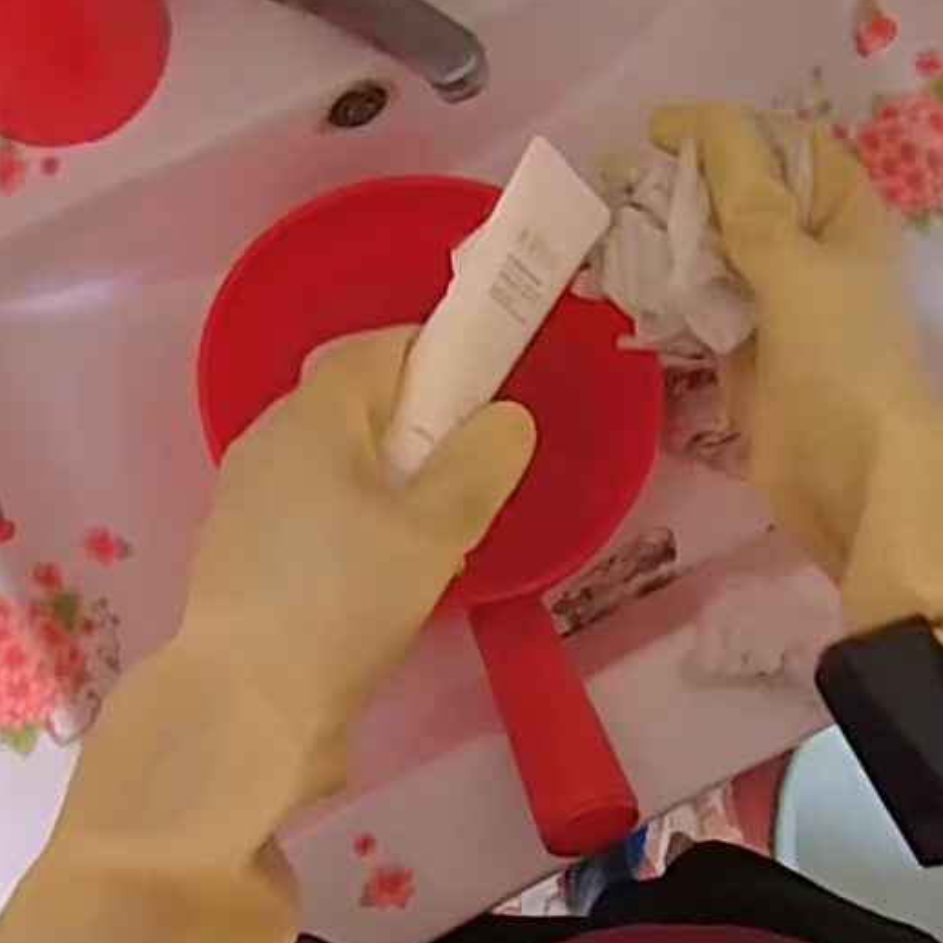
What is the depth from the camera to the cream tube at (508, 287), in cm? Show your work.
Edge pixels: (576, 172), (385, 456)
Real size across the view ≈ 11.3 cm
Size in the image = √((576 − 385)² + (456 − 172)²) = 342 px
Focal length ≈ 1140 px
Distance = focal length × real size / size in the image = 1140 × 11.3 / 342 = 37.7 cm
